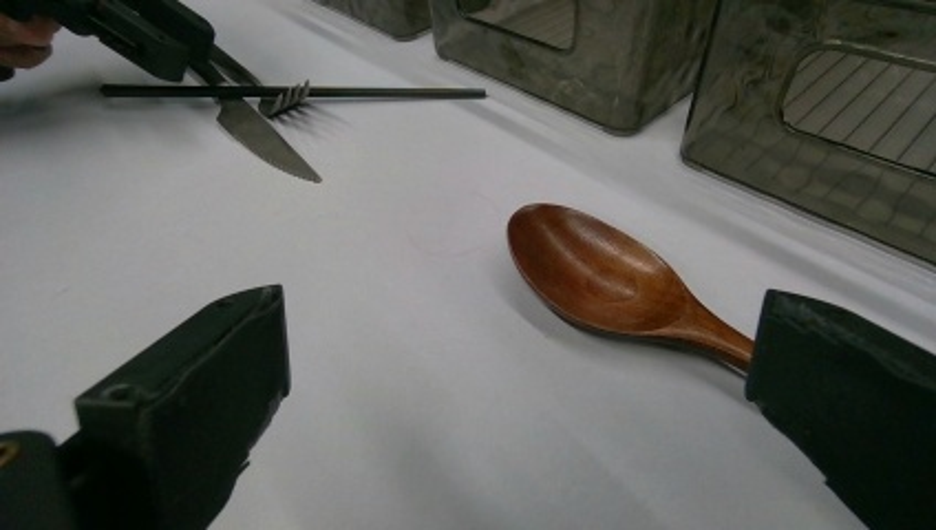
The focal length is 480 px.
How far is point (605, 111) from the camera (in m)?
0.225
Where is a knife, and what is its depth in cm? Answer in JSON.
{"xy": [241, 120], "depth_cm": 27.4}
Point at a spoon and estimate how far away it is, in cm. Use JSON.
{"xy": [599, 277], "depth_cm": 15.7}
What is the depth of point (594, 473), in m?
0.127
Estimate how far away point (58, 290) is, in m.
0.199
